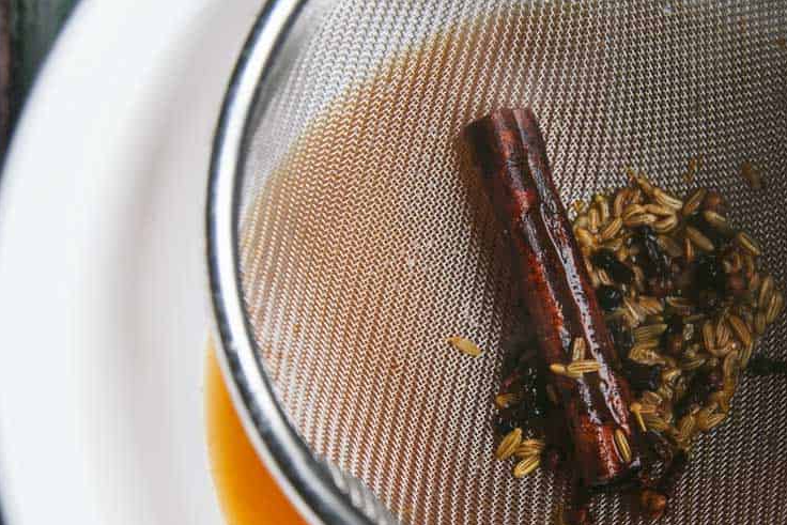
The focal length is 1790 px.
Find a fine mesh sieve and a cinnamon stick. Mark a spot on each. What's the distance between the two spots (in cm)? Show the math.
Fine mesh sieve: pixel (663, 79), depth ≈ 39.5 cm
Cinnamon stick: pixel (557, 294), depth ≈ 37.7 cm
Gap in the image plane ≈ 5.4 cm
Depth gap = 39.5 - 37.7 = 1.8 cm
Total distance = √(gap in the image plane² + depth gap²) = √(5.4² + 1.8²) = 5.7 cm
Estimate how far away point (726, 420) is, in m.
0.387
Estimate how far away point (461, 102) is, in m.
0.393
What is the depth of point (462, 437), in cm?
38.3
